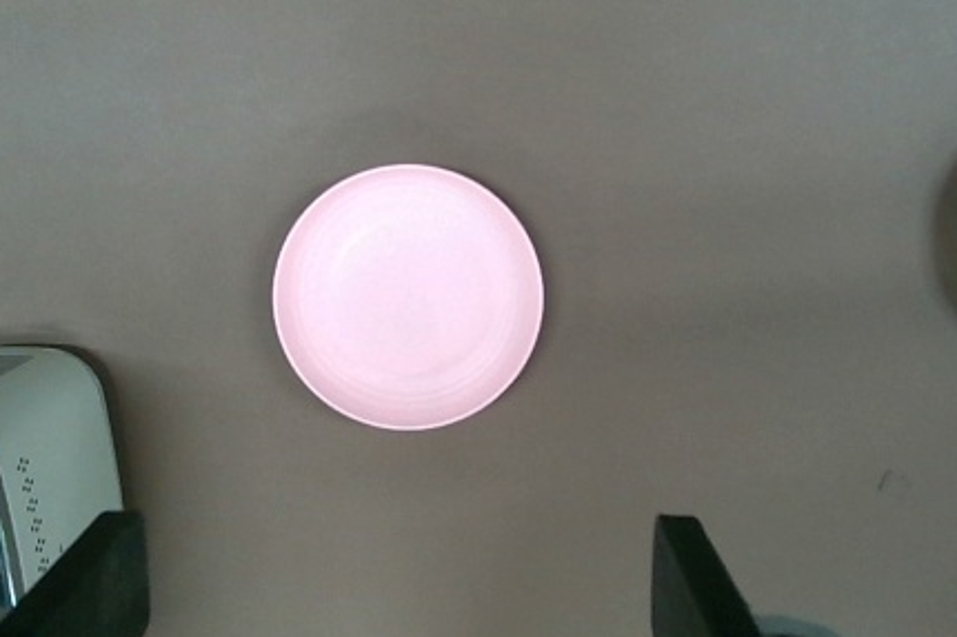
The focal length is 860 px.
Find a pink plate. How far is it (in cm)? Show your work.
Pixel: (409, 289)
Endpoints: (274, 297), (542, 297)
Span in the image = 542 - 274 = 268 px
Real span: about 19.9 cm
Distance = focal length * real span / span in the image = 860 * 19.9 / 268 = 63.9 cm
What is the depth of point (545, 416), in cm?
67.3
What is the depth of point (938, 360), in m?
0.67
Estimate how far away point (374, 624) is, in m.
0.69
